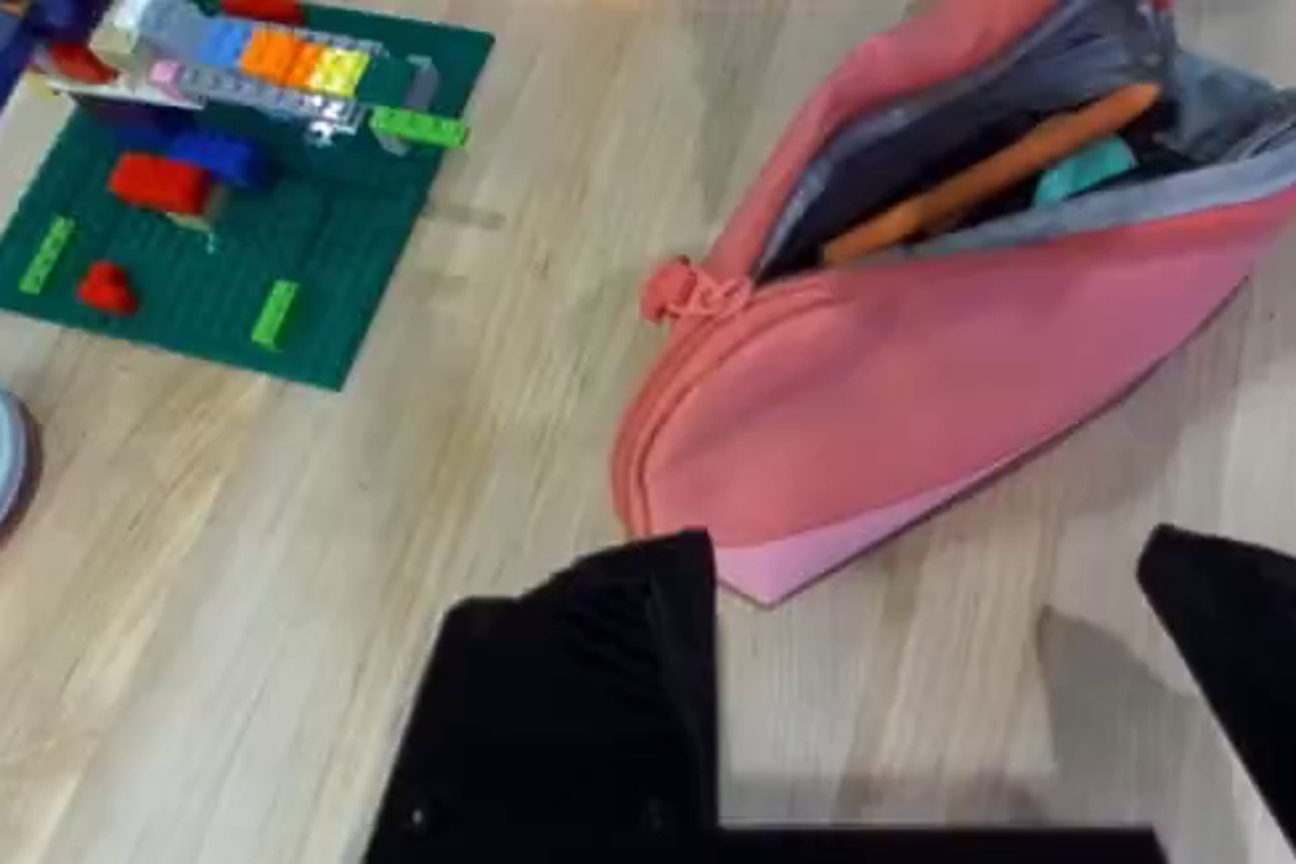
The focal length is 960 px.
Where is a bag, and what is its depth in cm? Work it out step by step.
Position in the image: (857, 382)
Edges: (803, 109), (1101, 407)
Apparent size = sqrt((1101 - 803)^2 + (407 - 109)^2) = 421 px
Real size ≈ 11.6 cm
Depth = focal length * real size / apparent size = 960 * 11.6 / 421 = 26.5 cm
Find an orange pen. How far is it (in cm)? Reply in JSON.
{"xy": [1064, 133], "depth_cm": 29.0}
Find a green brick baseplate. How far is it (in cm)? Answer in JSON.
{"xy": [56, 239], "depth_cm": 36.7}
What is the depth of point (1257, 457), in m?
0.301
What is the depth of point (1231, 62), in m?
0.350
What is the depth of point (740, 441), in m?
0.247
